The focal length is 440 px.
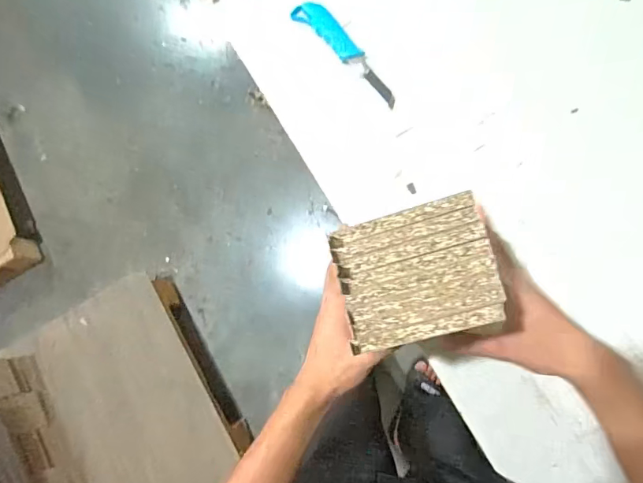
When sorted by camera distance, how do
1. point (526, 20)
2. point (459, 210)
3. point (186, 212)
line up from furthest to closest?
point (186, 212)
point (526, 20)
point (459, 210)

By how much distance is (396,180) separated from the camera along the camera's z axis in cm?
64.5

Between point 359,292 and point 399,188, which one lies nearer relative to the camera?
point 359,292

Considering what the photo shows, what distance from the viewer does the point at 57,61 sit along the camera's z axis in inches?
68.00

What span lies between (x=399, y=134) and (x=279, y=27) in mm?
251

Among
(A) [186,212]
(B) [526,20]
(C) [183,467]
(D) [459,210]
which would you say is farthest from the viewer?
(A) [186,212]

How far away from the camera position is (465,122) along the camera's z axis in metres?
0.637

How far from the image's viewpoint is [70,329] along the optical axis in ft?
4.664

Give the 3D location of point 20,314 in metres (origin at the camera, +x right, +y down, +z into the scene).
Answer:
(-1.068, 0.262, 1.599)

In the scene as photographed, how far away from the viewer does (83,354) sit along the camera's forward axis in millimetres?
1400

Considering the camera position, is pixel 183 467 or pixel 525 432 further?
pixel 183 467

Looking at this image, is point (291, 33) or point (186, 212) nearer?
point (291, 33)

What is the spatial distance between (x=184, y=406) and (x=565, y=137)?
1.195 metres

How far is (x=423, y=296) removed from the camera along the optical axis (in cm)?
33.3

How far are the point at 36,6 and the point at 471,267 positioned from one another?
2.074m

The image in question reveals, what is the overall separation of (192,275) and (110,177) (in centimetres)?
49.2

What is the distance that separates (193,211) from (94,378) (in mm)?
618

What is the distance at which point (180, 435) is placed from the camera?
1305 mm

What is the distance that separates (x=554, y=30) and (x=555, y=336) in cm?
47.7

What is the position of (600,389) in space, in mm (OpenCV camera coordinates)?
(243, 129, 377)

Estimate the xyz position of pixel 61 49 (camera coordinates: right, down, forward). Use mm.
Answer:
(-974, -718, 1725)

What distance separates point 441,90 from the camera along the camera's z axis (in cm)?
64.3

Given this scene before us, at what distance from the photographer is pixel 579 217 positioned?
0.606m
